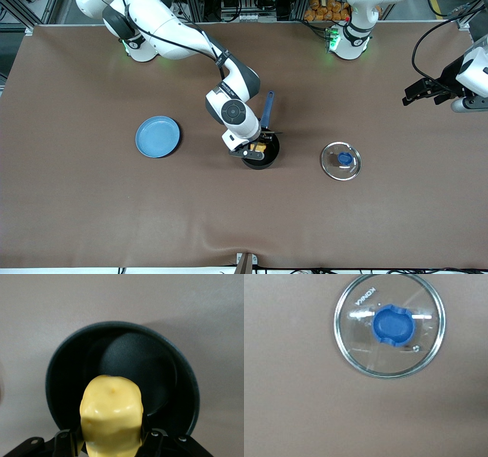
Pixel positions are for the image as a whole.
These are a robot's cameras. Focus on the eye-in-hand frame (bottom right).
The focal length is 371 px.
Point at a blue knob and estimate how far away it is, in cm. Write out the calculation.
Location: (392, 325)
Edge pixels: (372, 319), (413, 331)
Size in the image = sqrt((413 - 372)^2 + (331 - 319)^2) = 43 px
True size ≈ 6.1 cm
Depth = focal length * true size / size in the image = 371 * 6.1 / 43 = 52.6 cm
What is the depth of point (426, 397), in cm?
60.4
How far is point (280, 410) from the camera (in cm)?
59.4
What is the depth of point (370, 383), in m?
0.595
